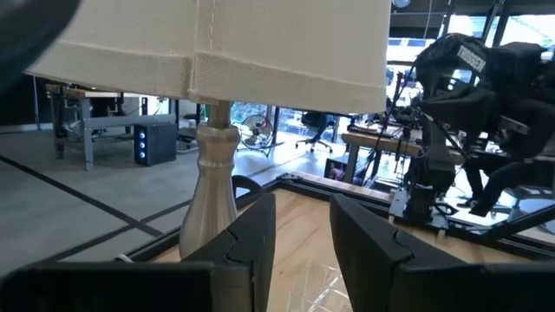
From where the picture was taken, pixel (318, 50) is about 13.6 cm away.
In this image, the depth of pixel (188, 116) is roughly 506.7 cm.
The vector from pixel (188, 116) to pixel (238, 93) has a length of 526.8 cm.
